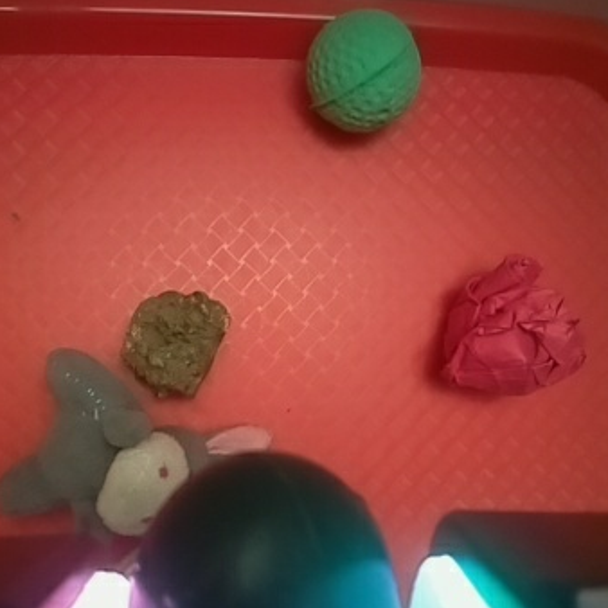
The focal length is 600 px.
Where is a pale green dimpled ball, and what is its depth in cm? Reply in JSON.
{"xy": [360, 69], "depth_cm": 18.6}
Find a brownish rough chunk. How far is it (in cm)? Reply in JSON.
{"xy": [177, 339], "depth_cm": 19.0}
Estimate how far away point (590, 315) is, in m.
0.24
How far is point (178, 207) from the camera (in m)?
0.21
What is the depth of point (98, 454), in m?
0.18
